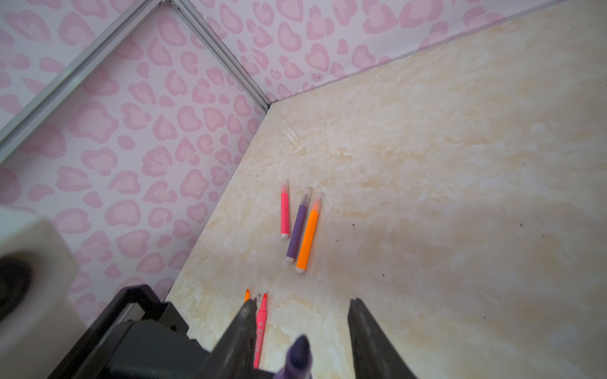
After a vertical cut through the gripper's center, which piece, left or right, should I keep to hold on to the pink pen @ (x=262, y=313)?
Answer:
left
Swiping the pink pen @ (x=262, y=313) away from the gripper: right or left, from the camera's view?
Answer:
left
